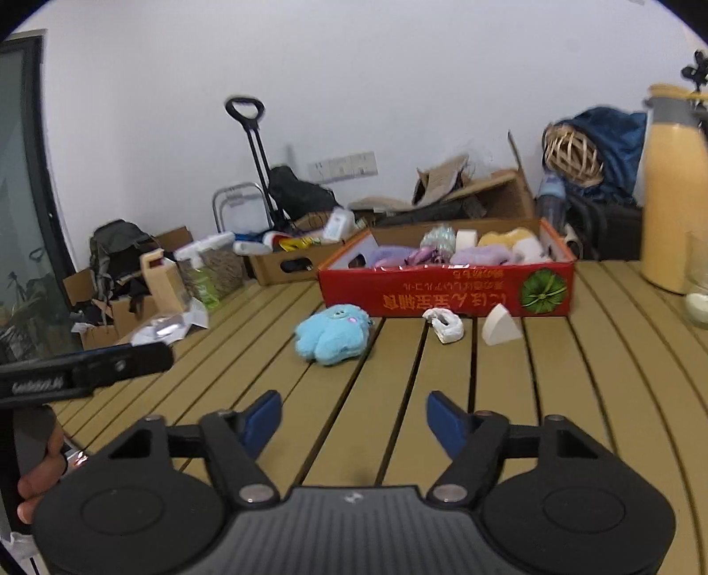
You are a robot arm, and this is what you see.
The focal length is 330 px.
1. the camera and the spot at (295,101) less than 200 centimetres apart?
yes
2. the camera and the spot at (232,71) less than 200 centimetres apart?
yes
3. the camera and the spot at (309,111) less than 230 centimetres apart?
yes
